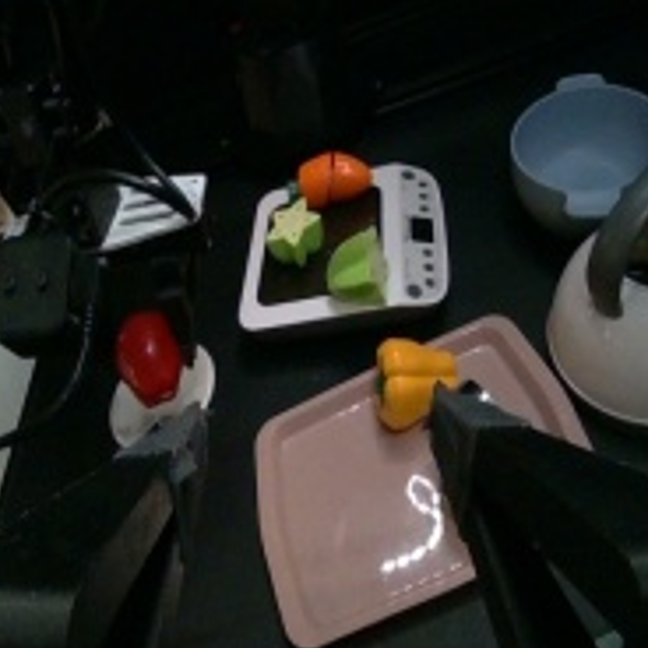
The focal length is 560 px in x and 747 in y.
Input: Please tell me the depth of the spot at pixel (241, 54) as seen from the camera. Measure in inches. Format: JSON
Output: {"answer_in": 24.9}
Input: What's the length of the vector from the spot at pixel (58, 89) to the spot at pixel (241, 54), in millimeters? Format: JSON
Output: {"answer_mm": 323}
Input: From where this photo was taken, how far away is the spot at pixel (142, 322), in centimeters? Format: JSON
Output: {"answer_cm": 37.0}
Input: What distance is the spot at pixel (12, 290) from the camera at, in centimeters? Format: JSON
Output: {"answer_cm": 30.3}
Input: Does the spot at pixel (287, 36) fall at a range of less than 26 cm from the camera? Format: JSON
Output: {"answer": false}
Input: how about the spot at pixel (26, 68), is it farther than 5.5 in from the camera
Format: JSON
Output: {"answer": true}
